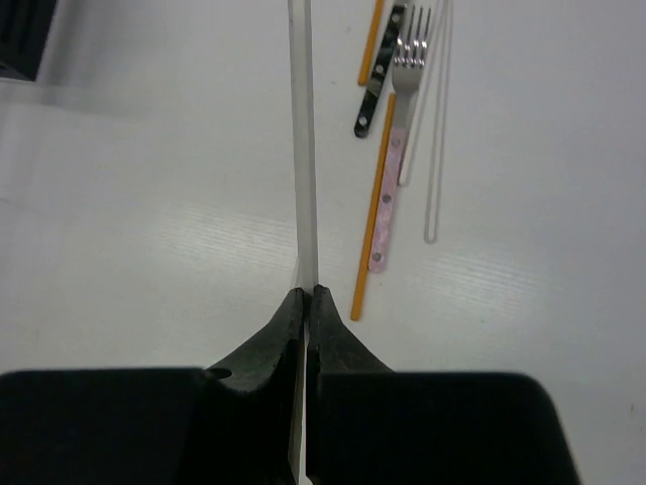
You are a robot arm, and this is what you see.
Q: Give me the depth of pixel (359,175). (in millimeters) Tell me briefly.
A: Relative to the camera, pixel (359,175) sits at a depth of 324 millimeters.
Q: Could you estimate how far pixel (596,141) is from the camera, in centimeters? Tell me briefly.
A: Pixel (596,141) is at a depth of 30.1 centimeters.
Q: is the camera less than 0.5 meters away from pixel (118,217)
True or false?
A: True
